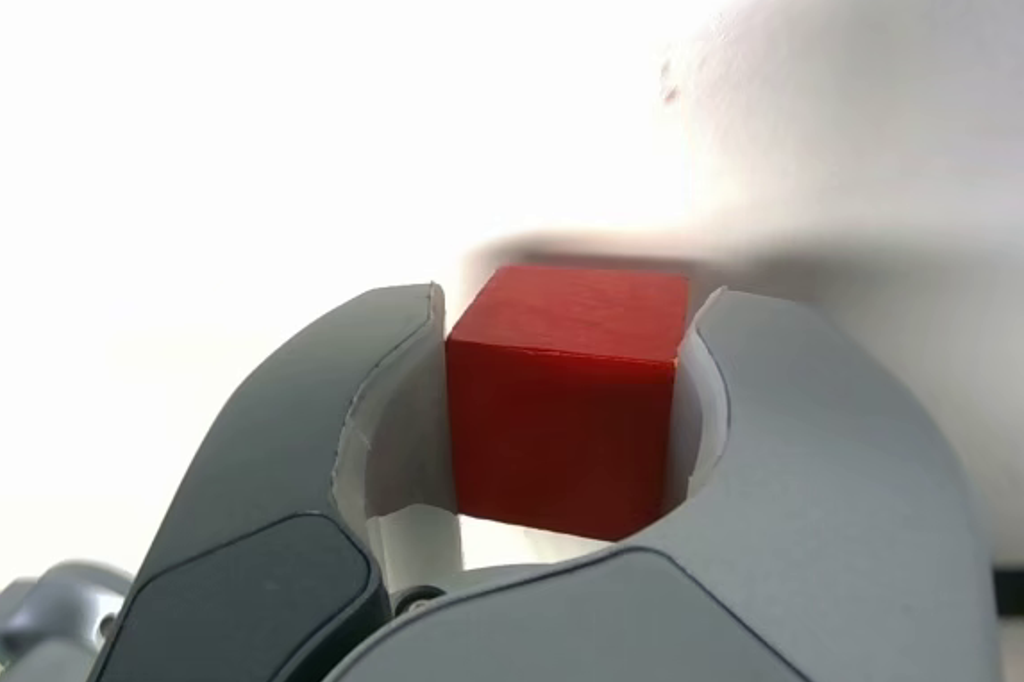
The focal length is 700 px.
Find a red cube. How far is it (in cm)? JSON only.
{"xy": [562, 354], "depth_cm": 11.5}
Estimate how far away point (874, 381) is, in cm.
8.1
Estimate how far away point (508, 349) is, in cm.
11.8
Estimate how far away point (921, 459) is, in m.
0.07
